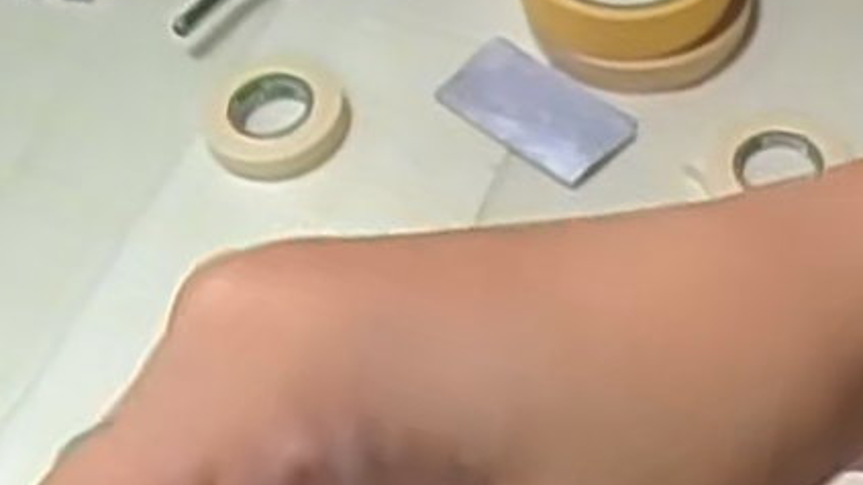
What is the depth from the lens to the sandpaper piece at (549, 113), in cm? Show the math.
Opposite edges: (462, 64), (611, 160)
Actual span across the line of sight: about 7.0 cm
Span in the image = sqrt((611 - 462)^2 + (160 - 64)^2) = 177 px
Focal length: about 1560 px
Depth = focal length * actual span / span in the image = 1560 * 7.0 / 177 = 61.7 cm
